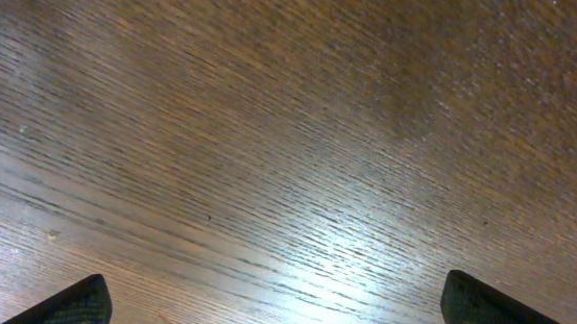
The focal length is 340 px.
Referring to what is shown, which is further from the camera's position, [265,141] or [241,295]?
[241,295]

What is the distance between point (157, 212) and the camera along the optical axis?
12.8cm

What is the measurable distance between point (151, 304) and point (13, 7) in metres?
0.12

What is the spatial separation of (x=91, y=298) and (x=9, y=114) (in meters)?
0.07

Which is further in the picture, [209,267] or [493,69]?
[209,267]

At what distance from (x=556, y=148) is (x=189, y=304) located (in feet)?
0.52

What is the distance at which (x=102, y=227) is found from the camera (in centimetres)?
13.1

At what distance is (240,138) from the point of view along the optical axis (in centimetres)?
11.4

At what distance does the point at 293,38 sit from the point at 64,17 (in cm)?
6.6

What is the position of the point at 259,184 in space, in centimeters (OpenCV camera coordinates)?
(-1.1, 0.8, 12.2)

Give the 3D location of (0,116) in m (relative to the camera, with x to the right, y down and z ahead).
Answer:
(-0.096, -0.015, 0.109)

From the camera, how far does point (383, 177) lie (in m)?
0.12

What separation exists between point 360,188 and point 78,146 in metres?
0.10

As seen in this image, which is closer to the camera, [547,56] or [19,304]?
[547,56]

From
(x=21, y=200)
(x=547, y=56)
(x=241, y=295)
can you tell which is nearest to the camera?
(x=547, y=56)

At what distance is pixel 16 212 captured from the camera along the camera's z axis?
0.417ft

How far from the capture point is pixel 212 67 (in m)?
0.10

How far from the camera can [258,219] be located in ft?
0.42

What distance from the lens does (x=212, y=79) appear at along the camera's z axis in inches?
4.12

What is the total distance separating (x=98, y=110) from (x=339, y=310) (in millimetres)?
129

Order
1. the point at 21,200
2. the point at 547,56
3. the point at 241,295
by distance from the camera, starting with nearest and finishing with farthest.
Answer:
the point at 547,56, the point at 21,200, the point at 241,295

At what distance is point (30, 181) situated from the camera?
0.12 m

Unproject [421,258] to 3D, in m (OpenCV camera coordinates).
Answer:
(0.055, 0.040, 0.140)
